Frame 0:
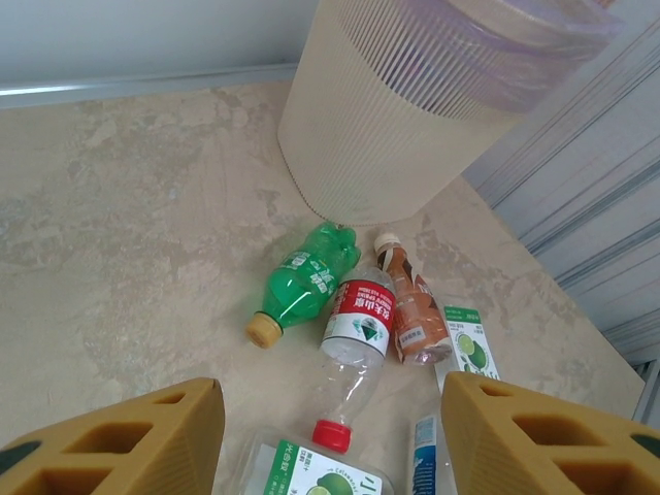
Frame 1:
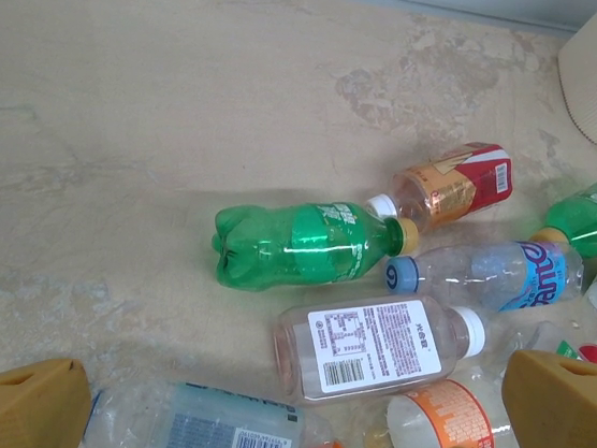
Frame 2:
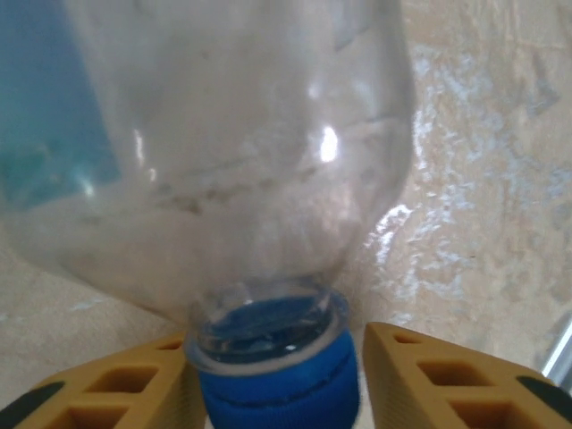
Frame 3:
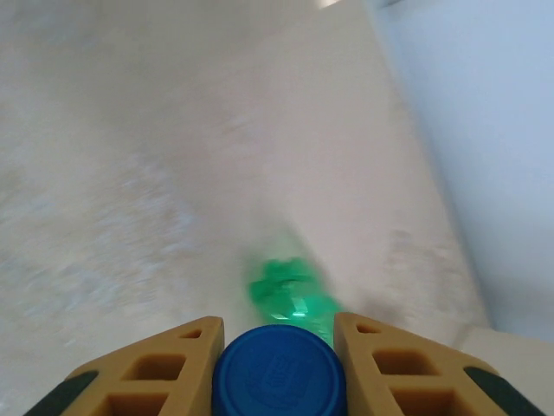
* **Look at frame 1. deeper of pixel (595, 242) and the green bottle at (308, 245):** pixel (595, 242)
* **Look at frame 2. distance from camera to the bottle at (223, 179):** 8.7 centimeters
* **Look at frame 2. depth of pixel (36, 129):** 7.7 centimeters
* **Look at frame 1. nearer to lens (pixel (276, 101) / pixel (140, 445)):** pixel (140, 445)
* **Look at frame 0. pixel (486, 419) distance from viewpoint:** 6.8 centimeters
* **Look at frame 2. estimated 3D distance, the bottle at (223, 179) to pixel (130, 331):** 4.7 centimeters
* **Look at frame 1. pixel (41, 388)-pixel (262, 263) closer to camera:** pixel (41, 388)
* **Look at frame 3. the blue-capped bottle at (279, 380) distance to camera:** 7.6 centimeters
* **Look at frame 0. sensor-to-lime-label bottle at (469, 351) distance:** 44.1 centimeters
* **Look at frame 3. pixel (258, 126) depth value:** 30.7 centimeters
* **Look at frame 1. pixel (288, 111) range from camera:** 41.0 centimeters
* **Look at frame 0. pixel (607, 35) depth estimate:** 34.6 centimeters
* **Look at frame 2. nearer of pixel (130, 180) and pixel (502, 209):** pixel (130, 180)
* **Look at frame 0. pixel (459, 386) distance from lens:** 8.1 centimeters
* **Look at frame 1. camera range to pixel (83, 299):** 28.1 centimeters
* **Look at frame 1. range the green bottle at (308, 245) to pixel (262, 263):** 3.5 centimeters
